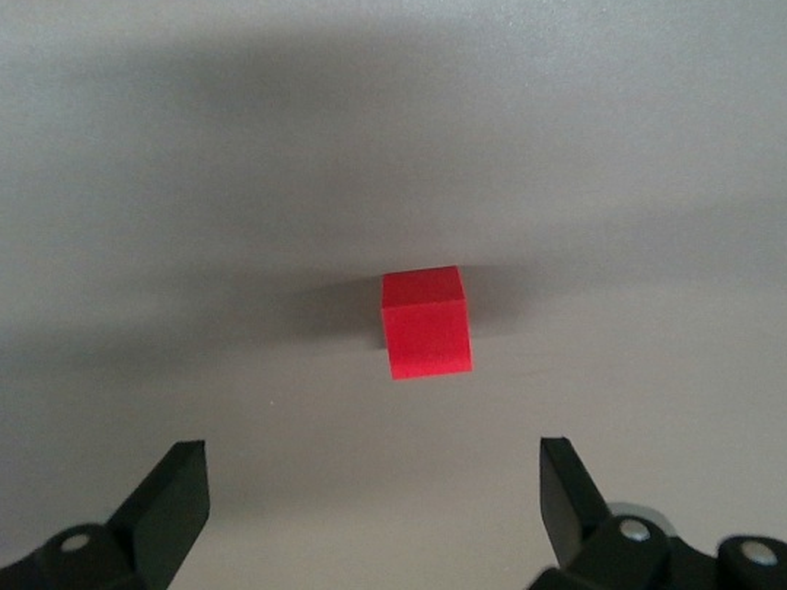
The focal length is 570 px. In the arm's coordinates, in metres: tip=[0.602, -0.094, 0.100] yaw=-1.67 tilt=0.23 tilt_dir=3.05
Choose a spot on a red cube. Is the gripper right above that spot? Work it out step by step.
Red cube: pixel (426, 321)
Where the gripper would land: (383, 323)
Gap right in the picture ≈ 0.018 m
Gap up in the picture ≈ 0.001 m
Picture right, in the arm's axes = (cos(yaw), sin(yaw)) = (cos(-1.67), sin(-1.67)) = (-0.099, -0.995)
Picture up, in the arm's axes = (-sin(yaw), cos(yaw)) = (0.995, -0.099)
Move = gap right × picture right + gap up × picture up = 0.018 × (-0.099, -0.995) + 0.001 × (0.995, -0.099) = (-0.001, -0.018) m
Goal = tip + move = (0.602, -0.094) + (-0.001, -0.018) = (0.601, -0.112) m
Distance to move = √((-0.001)² + (-0.018)²) = 0.018 m
Lined up (within 0.02 m)? 0.018 < 0.02, so yes
